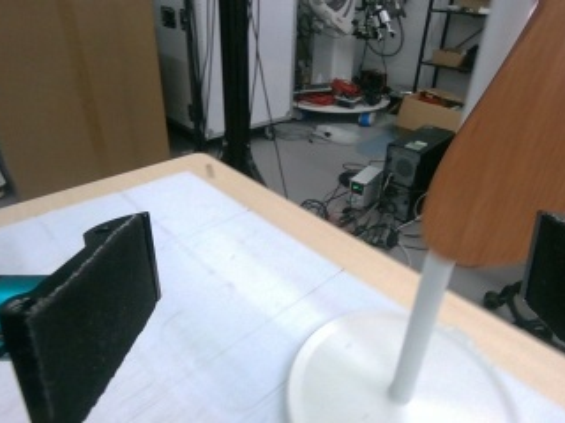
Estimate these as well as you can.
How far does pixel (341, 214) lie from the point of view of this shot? About 72 inches.
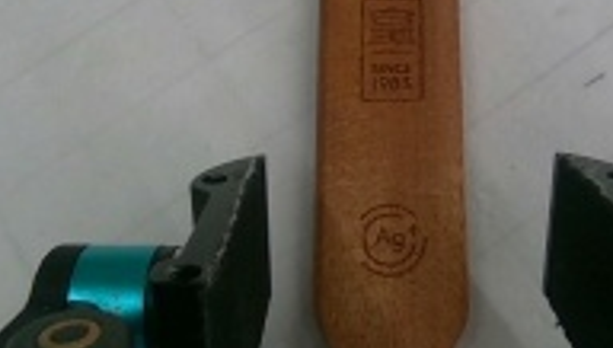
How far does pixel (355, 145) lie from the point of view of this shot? About 5 inches.
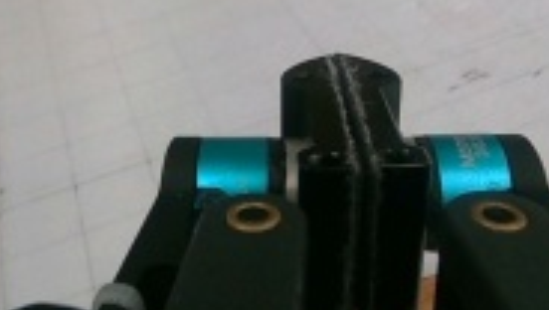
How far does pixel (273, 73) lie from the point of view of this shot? About 9 inches.
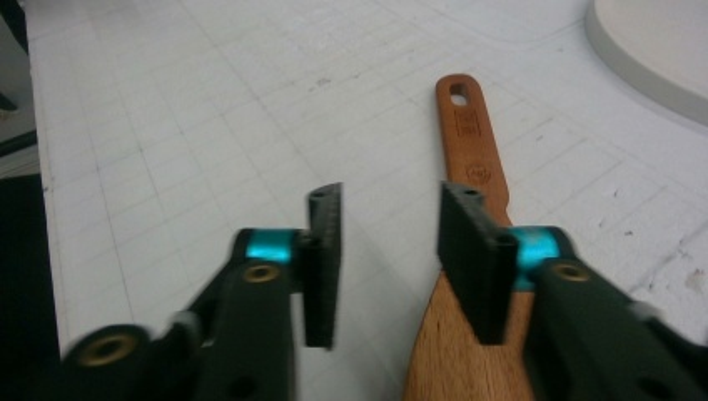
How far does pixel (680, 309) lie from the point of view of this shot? About 5 inches.
